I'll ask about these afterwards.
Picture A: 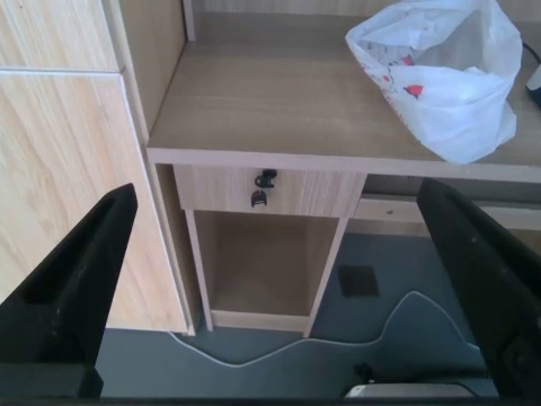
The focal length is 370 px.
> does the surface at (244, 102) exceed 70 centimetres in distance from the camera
No.
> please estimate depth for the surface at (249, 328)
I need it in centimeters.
Close to 95.1 centimetres.
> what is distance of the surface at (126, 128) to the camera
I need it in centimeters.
It's 44.6 centimetres away.
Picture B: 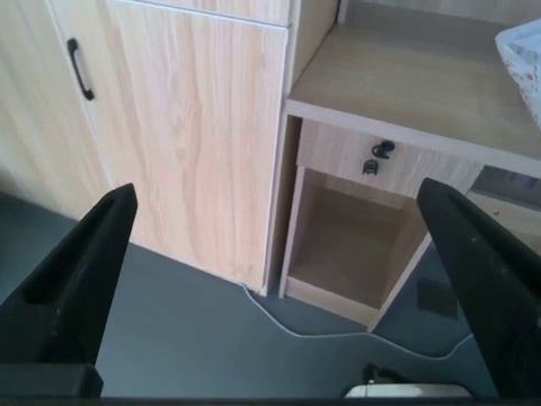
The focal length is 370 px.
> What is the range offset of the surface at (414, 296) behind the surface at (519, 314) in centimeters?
My estimate is 96.5 centimetres.
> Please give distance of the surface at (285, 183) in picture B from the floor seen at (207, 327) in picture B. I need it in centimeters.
Best guess: 46.5 centimetres.
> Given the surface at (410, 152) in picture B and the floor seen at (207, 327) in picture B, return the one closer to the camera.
Should be the surface at (410, 152) in picture B.
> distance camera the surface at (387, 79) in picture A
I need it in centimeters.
It's roughly 48.8 centimetres from the lens.
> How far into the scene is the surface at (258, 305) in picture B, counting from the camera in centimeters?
Looks like 100.3 centimetres.
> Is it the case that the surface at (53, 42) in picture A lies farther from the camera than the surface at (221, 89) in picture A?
No.
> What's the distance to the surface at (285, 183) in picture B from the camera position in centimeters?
It's 73.6 centimetres away.
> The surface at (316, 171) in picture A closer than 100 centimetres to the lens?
Yes.
